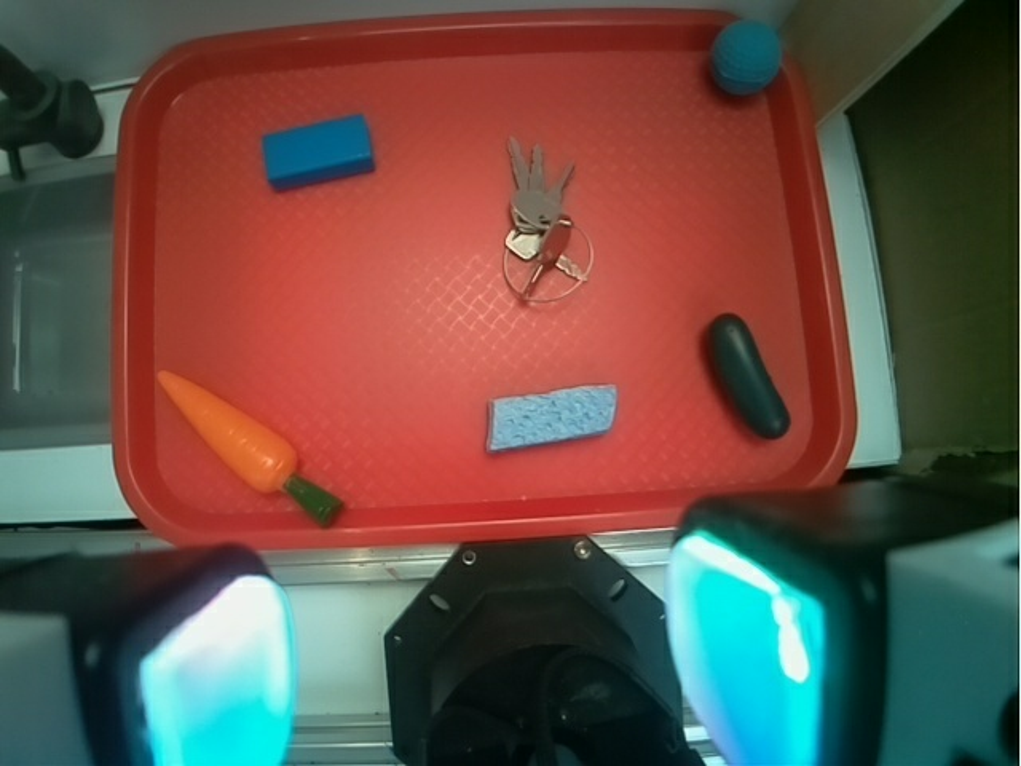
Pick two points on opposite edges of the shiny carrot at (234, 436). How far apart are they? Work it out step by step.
Physical size ≈ 12.5 cm
Edge pixels: (158, 375), (335, 517)
Size in the image = √((335 − 158)² + (517 − 375)²) = 227 px
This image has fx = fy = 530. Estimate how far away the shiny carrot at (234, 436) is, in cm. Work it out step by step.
Depth = focal length × physical size ÷ size in the image = 530 × 12.5 ÷ 227 = 29.2 cm
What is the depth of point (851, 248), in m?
0.311
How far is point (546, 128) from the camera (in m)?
0.309
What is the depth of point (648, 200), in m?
0.306
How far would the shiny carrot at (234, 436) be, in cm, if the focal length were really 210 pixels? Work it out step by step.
Depth = focal length × physical size ÷ size in the image = 210 × 12.5 ÷ 227 = 11.6 cm
